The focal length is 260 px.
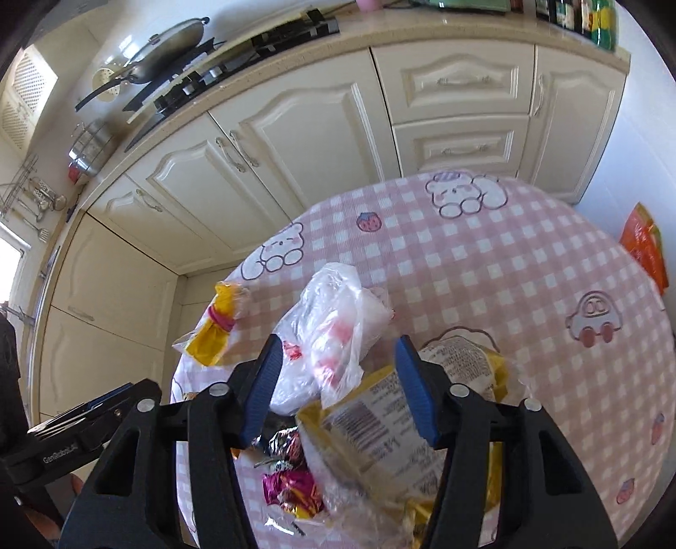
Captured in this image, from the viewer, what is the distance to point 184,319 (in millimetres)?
1227

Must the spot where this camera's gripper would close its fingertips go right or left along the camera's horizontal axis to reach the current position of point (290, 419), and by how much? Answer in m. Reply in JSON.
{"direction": "left", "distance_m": 0.034}

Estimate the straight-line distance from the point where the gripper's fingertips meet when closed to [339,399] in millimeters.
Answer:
31

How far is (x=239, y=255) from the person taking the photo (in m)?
1.12

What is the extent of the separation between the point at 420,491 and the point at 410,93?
0.66 m

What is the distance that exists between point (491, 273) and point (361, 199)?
5.66 inches

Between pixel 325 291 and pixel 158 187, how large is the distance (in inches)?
33.02

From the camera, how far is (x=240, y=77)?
419 millimetres

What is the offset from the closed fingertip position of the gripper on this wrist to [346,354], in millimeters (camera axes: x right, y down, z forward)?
(4, 8, 11)

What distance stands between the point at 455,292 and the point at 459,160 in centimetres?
63.2

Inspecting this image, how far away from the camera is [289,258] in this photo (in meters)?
0.25

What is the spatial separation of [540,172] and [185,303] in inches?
68.49

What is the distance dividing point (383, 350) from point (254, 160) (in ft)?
2.13

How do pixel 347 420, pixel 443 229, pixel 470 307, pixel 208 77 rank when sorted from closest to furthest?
pixel 347 420 < pixel 470 307 < pixel 443 229 < pixel 208 77

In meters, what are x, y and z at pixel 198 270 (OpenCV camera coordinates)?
(-0.753, -0.025, 1.275)

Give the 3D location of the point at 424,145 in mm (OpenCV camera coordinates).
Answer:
(234, -347, 614)

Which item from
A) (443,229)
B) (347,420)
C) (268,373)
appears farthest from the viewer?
(443,229)

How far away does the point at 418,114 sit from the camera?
524 millimetres

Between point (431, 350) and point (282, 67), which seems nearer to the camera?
point (431, 350)

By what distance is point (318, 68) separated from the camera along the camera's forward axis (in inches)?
16.53

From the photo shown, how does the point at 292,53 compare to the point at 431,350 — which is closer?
the point at 431,350

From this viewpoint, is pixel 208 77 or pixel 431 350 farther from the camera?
pixel 208 77

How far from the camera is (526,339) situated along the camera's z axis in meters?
0.15

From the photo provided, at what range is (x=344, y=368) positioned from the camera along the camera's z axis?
0.14 meters

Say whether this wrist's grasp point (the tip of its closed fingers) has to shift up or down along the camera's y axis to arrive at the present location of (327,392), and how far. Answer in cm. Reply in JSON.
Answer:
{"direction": "down", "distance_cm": 2.8}

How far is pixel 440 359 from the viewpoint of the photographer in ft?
0.47

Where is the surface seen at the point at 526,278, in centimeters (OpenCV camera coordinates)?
(15.4, 0.3, 17.2)
